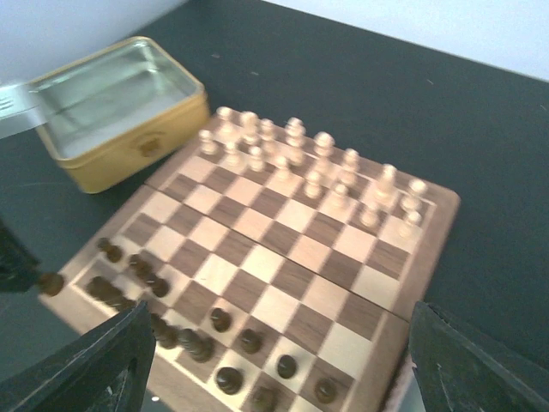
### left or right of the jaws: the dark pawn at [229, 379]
Left, that's it.

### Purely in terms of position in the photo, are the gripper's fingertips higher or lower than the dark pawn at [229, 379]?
In the photo, the gripper's fingertips appear higher than the dark pawn at [229, 379].

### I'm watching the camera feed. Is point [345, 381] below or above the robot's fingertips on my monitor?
Point [345, 381] appears below the robot's fingertips in the 2D image.

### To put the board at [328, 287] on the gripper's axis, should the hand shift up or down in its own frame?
You'd move down.

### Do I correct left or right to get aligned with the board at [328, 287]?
Right, judging by the image.

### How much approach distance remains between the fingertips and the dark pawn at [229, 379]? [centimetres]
About 7 centimetres, forward only.

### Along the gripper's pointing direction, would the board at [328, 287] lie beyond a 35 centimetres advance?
No.

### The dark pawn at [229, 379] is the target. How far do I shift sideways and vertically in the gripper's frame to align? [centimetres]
Go 3 centimetres left and 12 centimetres down.

